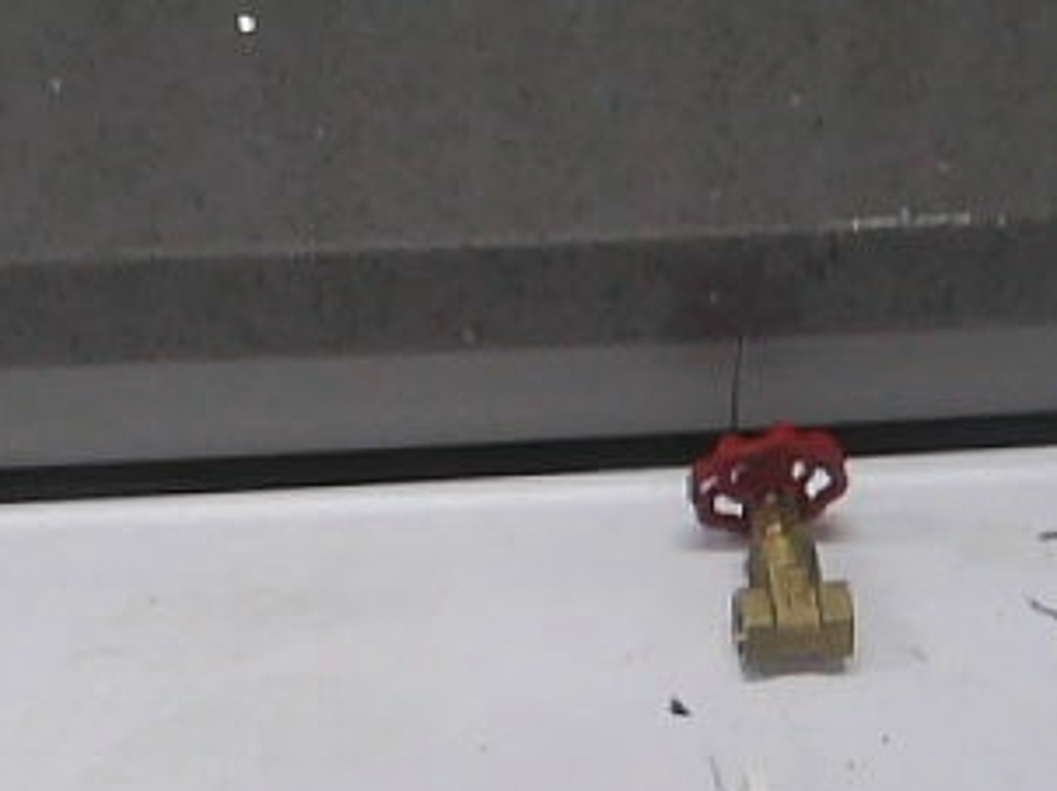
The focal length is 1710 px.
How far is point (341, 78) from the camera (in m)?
0.52
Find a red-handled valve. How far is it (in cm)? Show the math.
Pixel: (796, 463)
Edge pixels: (689, 489), (845, 463)
Size in the image = sqrt((845 - 689)**2 + (489 - 463)**2) = 158 px
Actual size ~ 4.9 cm
Distance from the camera = focal length * actual size / size in the image = 1710 * 4.9 / 158 = 53.0 cm
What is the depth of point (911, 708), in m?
0.51
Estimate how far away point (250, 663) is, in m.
0.53
